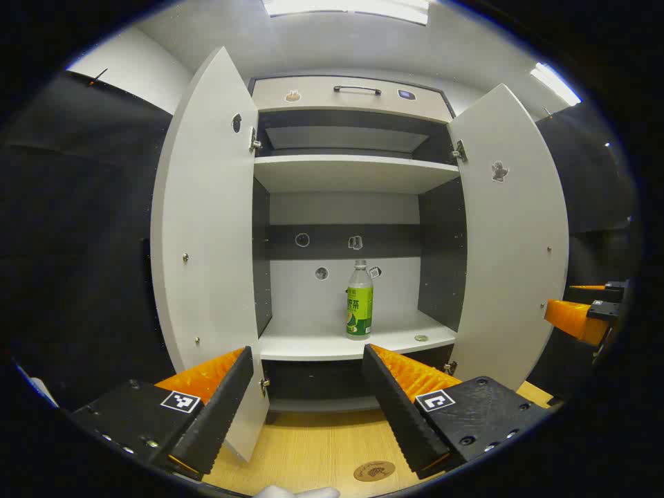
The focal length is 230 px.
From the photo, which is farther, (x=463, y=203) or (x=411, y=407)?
(x=463, y=203)

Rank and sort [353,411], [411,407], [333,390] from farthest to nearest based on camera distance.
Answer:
[333,390] > [353,411] > [411,407]

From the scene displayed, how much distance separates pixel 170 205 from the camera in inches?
5.72

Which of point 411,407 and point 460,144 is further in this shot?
point 460,144

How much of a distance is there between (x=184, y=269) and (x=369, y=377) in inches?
7.25

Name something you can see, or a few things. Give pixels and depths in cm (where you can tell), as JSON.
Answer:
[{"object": "handle", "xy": [356, 89], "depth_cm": 37.6}, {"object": "open cabinet", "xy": [344, 173], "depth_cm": 47.1}, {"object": "small round disc", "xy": [420, 338], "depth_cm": 46.6}, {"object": "round brown coaster", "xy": [373, 471]}, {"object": "clear bottle", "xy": [359, 301]}]

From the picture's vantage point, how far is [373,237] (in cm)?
67.1

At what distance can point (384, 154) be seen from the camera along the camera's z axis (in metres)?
0.649

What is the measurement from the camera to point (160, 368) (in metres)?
0.603

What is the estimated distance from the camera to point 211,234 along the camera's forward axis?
22.8 centimetres

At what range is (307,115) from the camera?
1.324 feet

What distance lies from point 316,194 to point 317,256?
21.0 cm

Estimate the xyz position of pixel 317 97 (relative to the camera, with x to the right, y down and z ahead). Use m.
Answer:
(-0.023, -0.365, 0.371)

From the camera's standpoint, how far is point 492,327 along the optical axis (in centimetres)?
31.8

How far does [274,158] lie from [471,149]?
0.405 m

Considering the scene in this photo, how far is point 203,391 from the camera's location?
0.250 ft

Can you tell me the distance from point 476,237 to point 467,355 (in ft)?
0.966

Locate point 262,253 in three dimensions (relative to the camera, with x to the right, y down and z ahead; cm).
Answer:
(-17.2, 1.2, 53.7)
